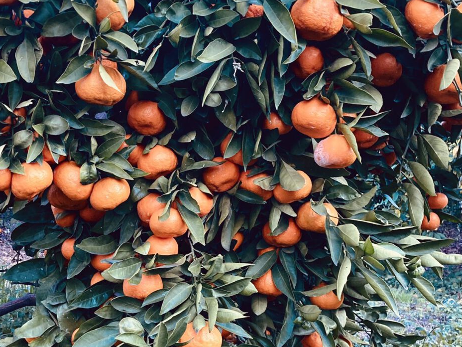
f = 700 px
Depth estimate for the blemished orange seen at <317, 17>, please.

95.2 centimetres

